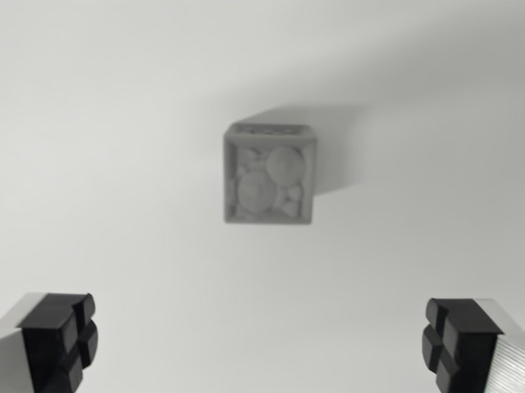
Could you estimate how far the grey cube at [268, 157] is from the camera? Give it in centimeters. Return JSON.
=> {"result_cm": 24.1}
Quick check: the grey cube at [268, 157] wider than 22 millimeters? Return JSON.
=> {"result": true}
